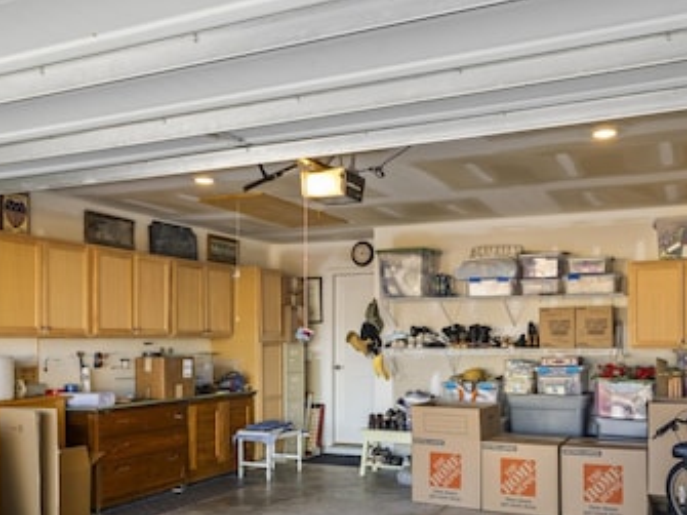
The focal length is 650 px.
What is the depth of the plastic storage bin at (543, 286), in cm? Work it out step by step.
Edge pixels: (519, 286), (562, 286)
Actual size ≈ 38.6 cm
Size in pixels = 562 - 519 = 43 px
Depth = focal length · actual size / size in pixels = 650 · 38.6 / 43 = 583.5 cm
